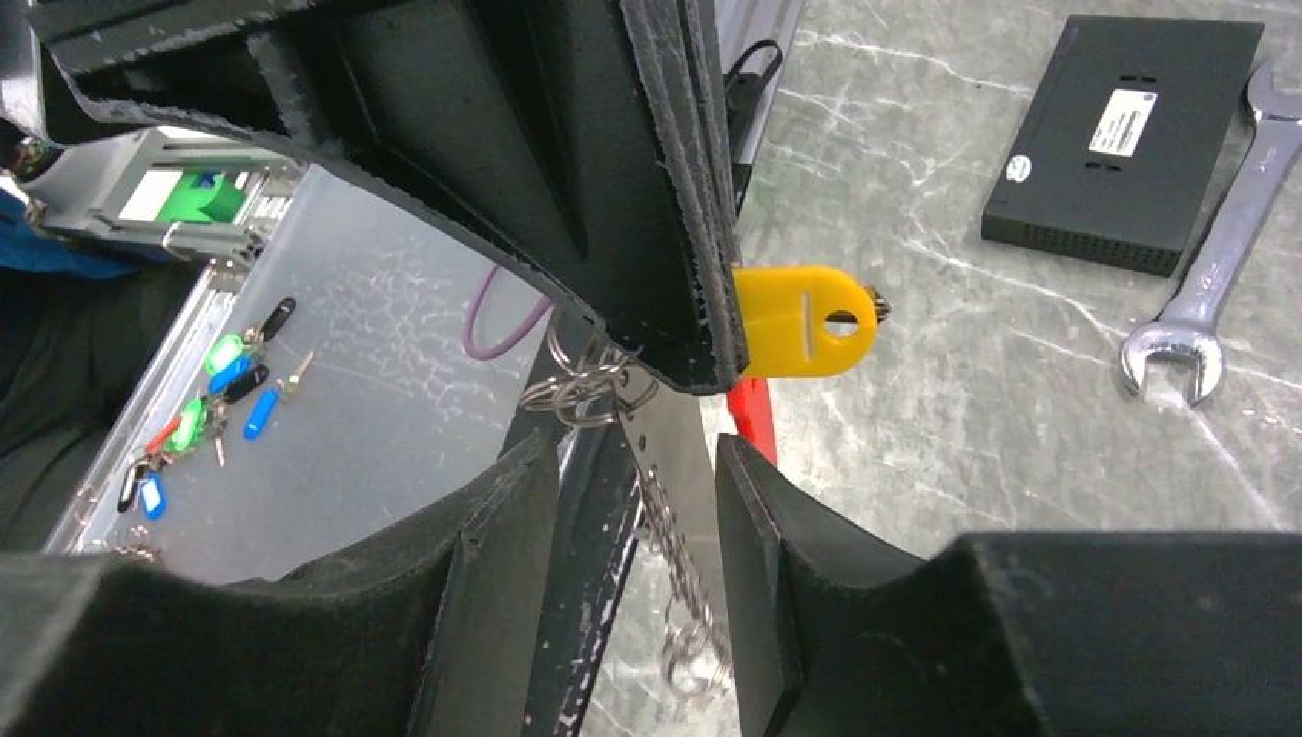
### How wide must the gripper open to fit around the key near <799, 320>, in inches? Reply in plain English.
To grasp the key near <799, 320>, the gripper must open about 1.0 inches.

